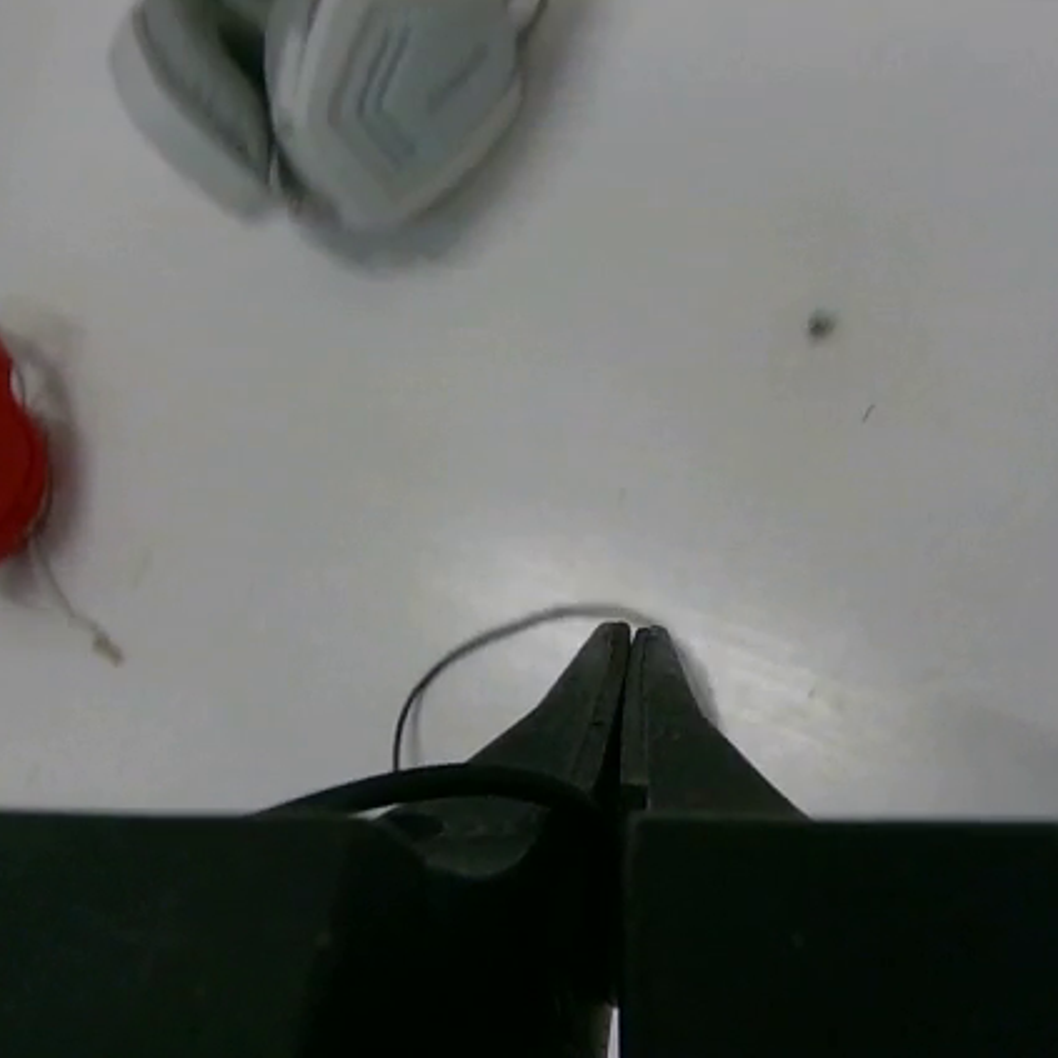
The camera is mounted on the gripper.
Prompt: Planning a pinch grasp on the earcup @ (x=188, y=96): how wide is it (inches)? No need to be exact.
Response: Best guess: 2 in.

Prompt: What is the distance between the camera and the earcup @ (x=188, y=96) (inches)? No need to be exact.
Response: 14 in.

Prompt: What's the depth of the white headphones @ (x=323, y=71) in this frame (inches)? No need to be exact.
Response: Around 14 in.

